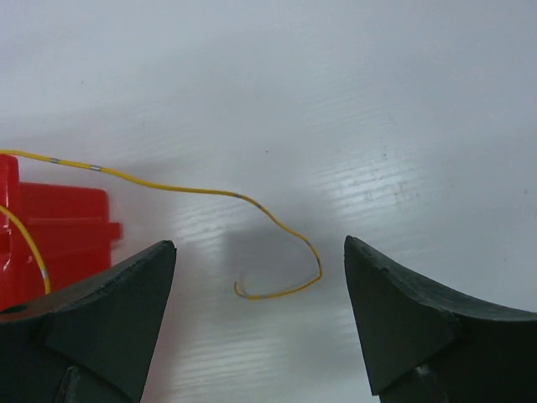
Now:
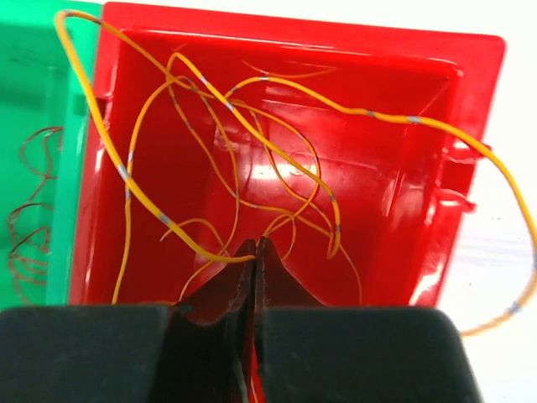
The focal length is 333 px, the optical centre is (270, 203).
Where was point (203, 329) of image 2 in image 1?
on the gripper
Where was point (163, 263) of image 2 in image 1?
out of view
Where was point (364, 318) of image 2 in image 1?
on the gripper
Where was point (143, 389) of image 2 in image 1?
on the gripper
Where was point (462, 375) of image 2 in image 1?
on the gripper
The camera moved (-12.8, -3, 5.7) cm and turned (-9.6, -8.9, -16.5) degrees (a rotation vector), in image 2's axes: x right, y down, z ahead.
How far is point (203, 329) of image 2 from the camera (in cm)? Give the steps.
In image 1: it moves with the camera, so can't triangulate
Depth ≈ 4.3 cm
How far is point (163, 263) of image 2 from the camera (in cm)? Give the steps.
In image 1: out of view, so can't triangulate
Depth ≈ 16.3 cm
